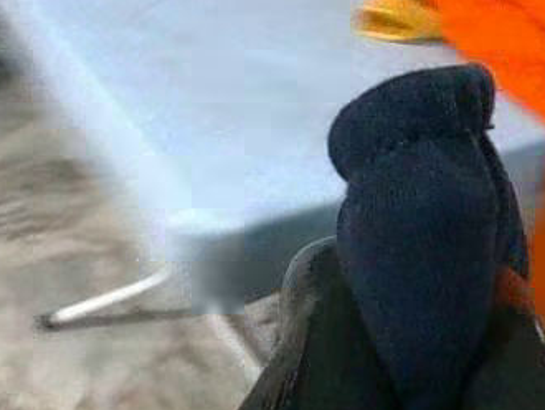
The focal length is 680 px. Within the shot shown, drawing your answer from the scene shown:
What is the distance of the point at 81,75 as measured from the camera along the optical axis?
322 mm

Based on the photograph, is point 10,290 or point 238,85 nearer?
point 238,85

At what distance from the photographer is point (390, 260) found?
62 millimetres

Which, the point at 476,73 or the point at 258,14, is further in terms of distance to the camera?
the point at 258,14

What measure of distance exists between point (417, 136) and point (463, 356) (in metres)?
0.023

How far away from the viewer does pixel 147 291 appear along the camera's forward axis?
3.782 feet

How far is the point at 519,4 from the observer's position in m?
0.363

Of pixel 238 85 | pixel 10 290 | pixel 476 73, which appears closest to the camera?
pixel 476 73

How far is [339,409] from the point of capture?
0.059 metres

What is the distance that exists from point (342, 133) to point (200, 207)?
0.599ft

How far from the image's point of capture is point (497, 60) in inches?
14.50

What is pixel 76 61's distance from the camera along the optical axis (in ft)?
1.084

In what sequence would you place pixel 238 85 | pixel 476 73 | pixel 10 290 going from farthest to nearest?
pixel 10 290
pixel 238 85
pixel 476 73

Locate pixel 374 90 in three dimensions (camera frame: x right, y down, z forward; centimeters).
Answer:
(1.1, -1.3, 7.4)

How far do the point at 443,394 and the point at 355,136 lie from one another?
28mm

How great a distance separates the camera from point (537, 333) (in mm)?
66

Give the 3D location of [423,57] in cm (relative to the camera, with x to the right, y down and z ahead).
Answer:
(8.7, -8.4, 37.8)

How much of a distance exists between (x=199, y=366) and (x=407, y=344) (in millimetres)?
1025

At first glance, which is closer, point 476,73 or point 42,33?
point 476,73

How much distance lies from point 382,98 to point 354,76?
28.6 cm

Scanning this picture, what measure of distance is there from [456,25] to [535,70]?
0.192 feet

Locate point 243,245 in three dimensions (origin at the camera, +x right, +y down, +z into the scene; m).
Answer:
(-0.010, 0.015, 0.250)

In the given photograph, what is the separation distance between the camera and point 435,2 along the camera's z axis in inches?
15.78
